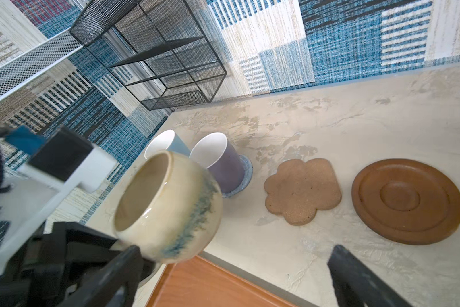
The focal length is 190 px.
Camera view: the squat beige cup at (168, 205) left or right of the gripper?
left

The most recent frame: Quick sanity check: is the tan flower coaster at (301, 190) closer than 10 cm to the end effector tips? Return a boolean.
false

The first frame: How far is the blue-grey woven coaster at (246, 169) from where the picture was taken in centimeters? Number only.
41.6

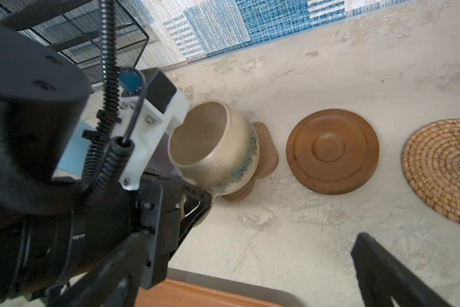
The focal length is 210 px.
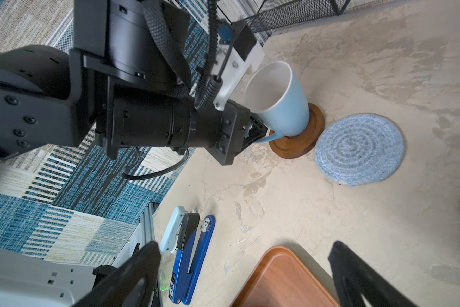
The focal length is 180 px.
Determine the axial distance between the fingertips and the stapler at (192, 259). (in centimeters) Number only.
16.1

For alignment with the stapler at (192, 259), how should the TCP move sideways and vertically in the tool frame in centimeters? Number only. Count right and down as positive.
-10.0, +24.3

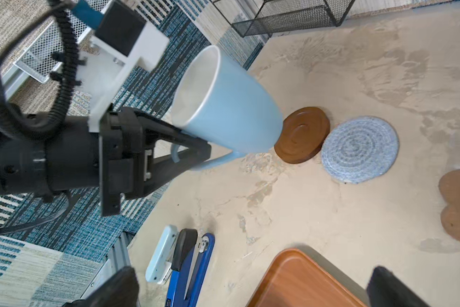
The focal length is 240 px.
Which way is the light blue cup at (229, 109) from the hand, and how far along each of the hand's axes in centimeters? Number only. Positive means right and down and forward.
-1.9, -1.7, +14.9

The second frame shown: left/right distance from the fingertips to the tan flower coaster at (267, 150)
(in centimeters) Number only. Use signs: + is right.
+2.8

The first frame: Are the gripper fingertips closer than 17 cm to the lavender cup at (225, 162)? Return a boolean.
false

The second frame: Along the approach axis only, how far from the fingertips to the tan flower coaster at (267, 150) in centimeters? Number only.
19.8

